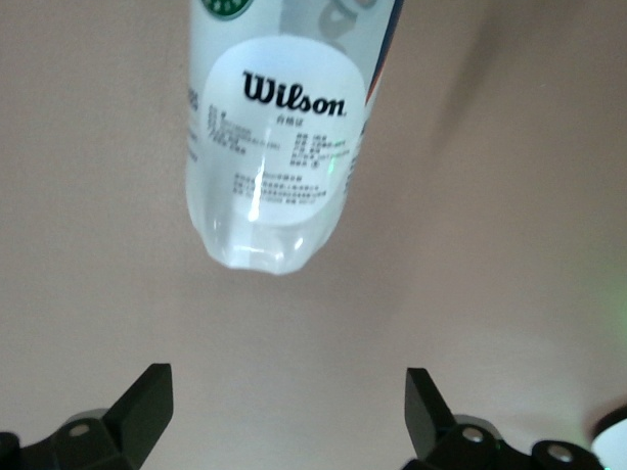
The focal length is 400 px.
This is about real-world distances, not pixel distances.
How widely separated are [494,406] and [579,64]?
0.34 metres

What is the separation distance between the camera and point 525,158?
22.6 cm

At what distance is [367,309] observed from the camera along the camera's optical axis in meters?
0.30

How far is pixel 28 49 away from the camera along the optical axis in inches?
7.20

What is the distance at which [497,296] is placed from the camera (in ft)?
0.98

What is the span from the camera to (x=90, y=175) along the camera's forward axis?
224 millimetres

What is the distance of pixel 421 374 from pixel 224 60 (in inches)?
4.95

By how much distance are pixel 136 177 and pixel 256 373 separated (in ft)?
0.68

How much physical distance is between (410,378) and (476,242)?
15.0cm

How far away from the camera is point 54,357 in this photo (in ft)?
1.08

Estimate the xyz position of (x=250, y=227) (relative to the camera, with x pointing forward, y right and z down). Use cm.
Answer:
(16.0, -2.6, -0.3)

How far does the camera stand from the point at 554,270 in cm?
28.2

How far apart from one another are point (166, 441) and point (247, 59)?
44.2cm

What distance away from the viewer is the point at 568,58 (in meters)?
0.19

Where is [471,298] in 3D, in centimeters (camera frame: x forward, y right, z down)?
(29.8, 11.9, 4.8)

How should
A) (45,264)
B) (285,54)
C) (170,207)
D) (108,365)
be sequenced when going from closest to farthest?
1. (285,54)
2. (170,207)
3. (45,264)
4. (108,365)

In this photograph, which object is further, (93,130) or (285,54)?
(93,130)

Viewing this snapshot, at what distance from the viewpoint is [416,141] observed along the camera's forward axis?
21.8 centimetres

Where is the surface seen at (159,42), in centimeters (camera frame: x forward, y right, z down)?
(18.3, -7.1, -8.9)

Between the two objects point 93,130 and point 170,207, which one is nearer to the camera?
point 93,130

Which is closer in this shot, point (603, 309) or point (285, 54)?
point (285, 54)

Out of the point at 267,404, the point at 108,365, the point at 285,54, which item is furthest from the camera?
the point at 267,404

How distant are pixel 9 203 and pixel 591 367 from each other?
0.48m
